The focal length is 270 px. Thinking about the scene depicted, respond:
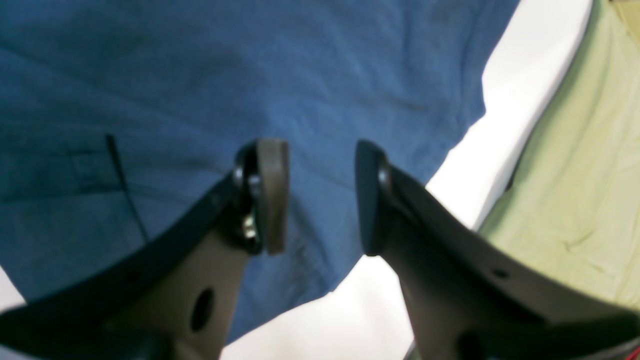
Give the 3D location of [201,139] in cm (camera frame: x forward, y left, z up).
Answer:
(14.6, 6.3, 2.2)

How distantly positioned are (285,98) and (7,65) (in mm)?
121

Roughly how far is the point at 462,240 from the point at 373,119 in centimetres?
13.1

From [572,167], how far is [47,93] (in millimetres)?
392

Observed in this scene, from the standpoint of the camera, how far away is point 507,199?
0.236m

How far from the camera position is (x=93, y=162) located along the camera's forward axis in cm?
13.1

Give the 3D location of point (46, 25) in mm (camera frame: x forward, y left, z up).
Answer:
(114, 117, 66)

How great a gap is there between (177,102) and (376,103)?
0.387 feet

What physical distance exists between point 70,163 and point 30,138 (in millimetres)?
18

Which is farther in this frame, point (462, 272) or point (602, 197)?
point (602, 197)

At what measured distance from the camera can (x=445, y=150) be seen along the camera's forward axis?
0.208 meters

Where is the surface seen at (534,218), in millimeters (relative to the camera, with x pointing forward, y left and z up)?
(254, -200, -35)

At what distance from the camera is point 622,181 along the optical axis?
307mm

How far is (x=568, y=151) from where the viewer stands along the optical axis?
0.826ft

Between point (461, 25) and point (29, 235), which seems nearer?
point (29, 235)

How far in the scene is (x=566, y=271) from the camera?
0.993ft

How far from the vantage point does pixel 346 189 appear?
182 mm

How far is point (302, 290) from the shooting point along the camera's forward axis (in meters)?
0.186

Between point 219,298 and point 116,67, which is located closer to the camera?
point 219,298

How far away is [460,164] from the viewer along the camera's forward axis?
8.53 inches

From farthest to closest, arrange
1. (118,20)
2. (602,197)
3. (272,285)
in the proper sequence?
(602,197)
(272,285)
(118,20)

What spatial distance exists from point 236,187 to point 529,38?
25.8 centimetres

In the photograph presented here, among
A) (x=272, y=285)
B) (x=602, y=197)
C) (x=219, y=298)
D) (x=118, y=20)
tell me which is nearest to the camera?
(x=219, y=298)
